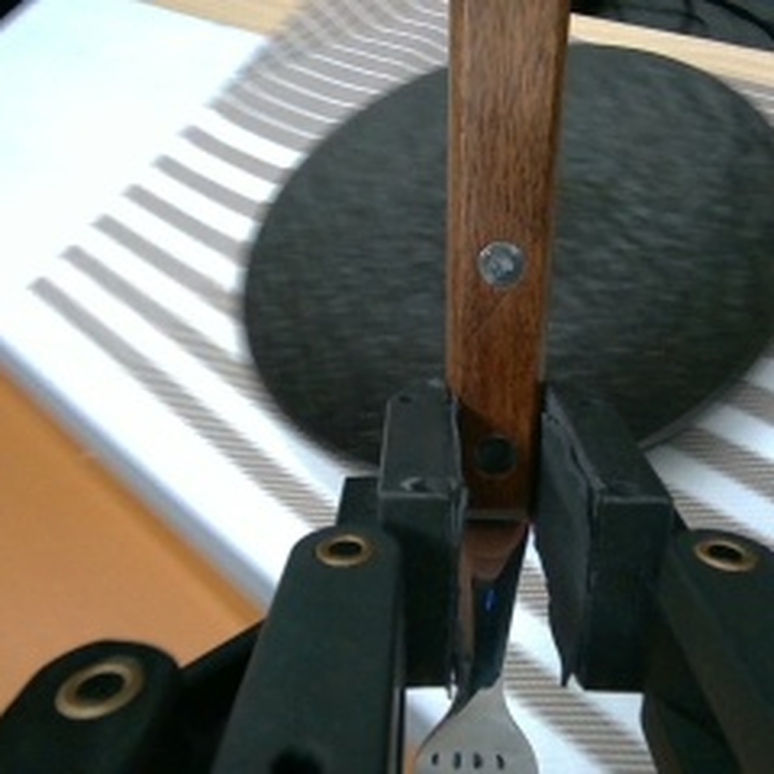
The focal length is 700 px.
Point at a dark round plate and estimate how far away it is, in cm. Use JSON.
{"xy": [662, 243], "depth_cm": 25.4}
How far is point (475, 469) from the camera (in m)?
0.096
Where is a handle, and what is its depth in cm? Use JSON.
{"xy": [511, 195], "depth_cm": 8.4}
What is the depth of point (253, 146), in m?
0.364
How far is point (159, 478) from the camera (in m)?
0.273
